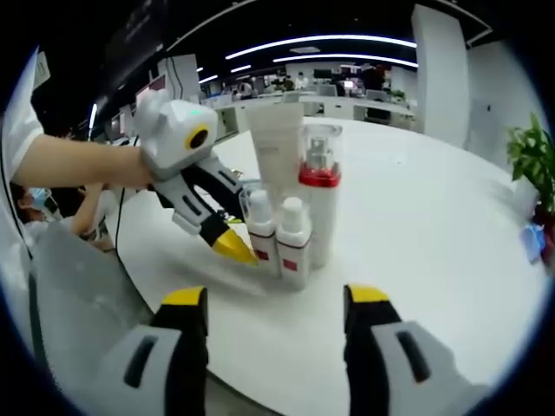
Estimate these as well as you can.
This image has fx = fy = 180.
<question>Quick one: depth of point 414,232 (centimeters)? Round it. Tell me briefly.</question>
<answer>From the lens, point 414,232 is about 23 cm away.</answer>
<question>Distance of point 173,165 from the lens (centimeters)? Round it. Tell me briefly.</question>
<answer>From the lens, point 173,165 is about 15 cm away.</answer>
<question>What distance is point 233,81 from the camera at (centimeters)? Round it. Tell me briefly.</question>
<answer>The camera sees point 233,81 at a depth of 447 cm.</answer>
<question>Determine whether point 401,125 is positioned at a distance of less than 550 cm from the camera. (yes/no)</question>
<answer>yes</answer>
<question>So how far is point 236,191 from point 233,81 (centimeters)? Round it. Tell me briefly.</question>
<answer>The 3D distance between point 236,191 and point 233,81 comes to 583 cm.</answer>
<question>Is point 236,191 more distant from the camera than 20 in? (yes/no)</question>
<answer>no</answer>
